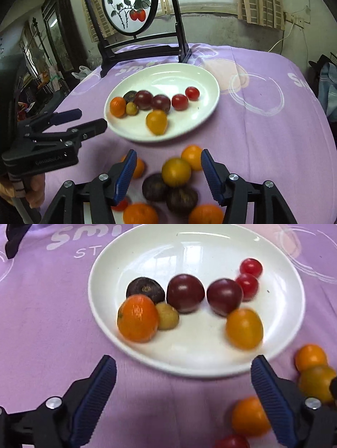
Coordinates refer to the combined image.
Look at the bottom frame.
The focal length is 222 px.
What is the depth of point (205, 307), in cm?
25.0
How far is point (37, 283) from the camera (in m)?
0.269
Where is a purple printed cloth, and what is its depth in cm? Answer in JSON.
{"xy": [24, 318], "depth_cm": 23.1}
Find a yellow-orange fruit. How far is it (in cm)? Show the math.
Pixel: (244, 329)
Edges: (244, 307), (244, 351)
Span in the image = 351 - 307 = 44 px
Real span: about 4.1 cm
Distance = focal length * real span / span in the image = 222 * 4.1 / 44 = 20.7 cm
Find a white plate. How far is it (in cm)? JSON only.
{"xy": [186, 228], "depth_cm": 32.8}
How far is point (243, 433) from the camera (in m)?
0.149
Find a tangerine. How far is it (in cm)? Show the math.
Pixel: (138, 323)
Edges: (138, 294), (138, 342)
Span in the image = 342 - 294 = 48 px
Real span: about 4.4 cm
Distance = focal length * real span / span in the image = 222 * 4.4 / 48 = 20.4 cm
